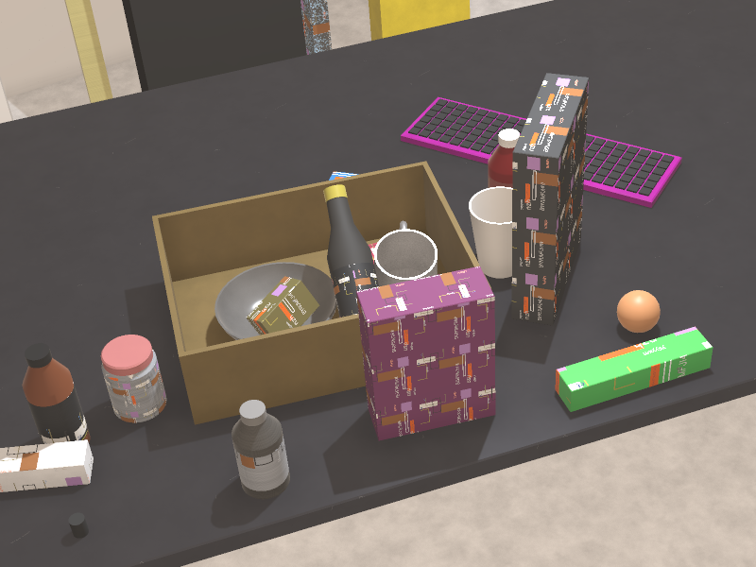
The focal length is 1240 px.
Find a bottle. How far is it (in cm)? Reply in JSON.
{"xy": [53, 398], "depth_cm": 149.7}
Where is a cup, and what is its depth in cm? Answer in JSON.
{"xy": [491, 233], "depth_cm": 171.2}
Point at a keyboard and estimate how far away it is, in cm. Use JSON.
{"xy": [603, 155], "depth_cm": 196.0}
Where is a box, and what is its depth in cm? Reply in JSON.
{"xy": [283, 307], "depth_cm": 161.0}
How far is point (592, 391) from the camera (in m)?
1.556
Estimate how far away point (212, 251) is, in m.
1.796
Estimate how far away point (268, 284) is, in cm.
176.0
